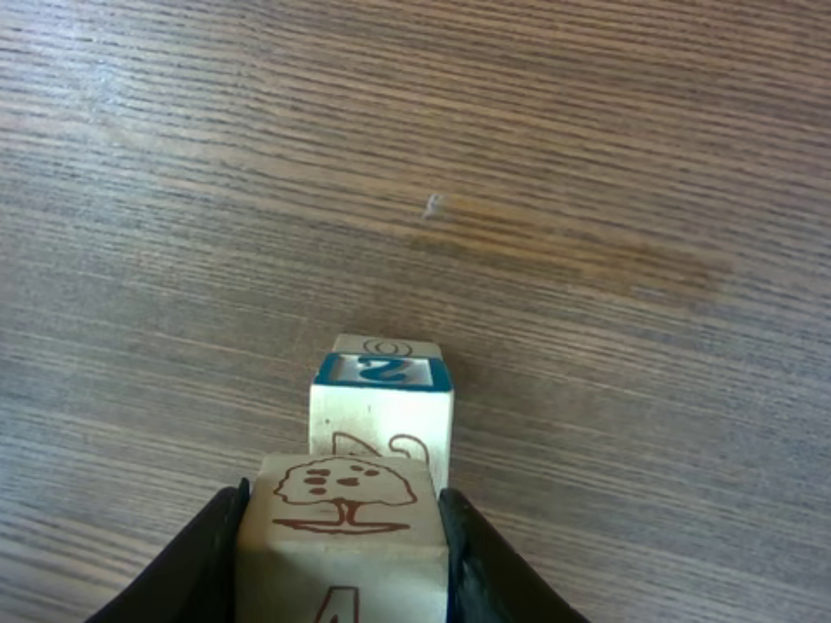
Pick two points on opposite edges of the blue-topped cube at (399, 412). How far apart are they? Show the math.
Actual size ≈ 3.0 cm
Edges: (308, 403), (452, 418)
Size in pixels = √((452 - 308)² + (418 - 403)²) = 145 px
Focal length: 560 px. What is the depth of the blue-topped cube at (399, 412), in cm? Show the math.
Depth = focal length × actual size / size in pixels = 560 × 3.0 / 145 = 11.6 cm
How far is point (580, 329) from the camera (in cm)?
16.9
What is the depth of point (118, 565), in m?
0.197
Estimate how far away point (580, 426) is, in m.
0.174
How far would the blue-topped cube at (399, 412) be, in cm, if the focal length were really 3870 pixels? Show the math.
Depth = focal length × actual size / size in pixels = 3870 × 3.0 / 145 = 80.1 cm
